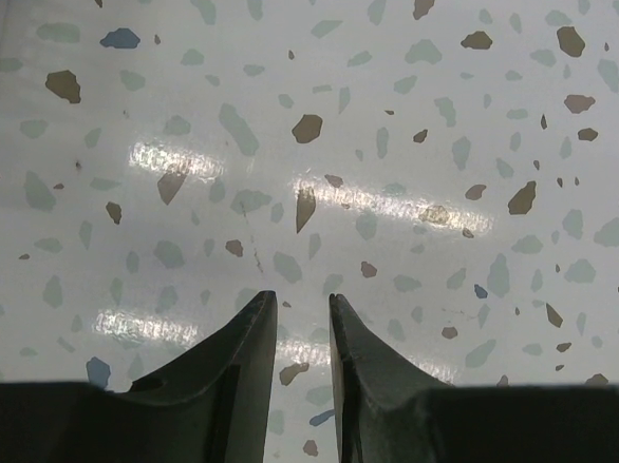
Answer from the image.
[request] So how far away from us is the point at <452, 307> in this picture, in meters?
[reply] Estimated at 0.251 meters.
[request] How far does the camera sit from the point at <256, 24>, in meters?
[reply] Close to 0.229 meters.
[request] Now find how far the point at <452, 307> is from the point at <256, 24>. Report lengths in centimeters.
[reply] Estimated: 20.2 centimeters.
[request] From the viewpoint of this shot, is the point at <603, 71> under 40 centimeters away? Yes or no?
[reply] yes
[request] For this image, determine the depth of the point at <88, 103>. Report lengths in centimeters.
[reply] About 22.3 centimeters.
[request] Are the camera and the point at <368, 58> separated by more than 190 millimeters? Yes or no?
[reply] yes
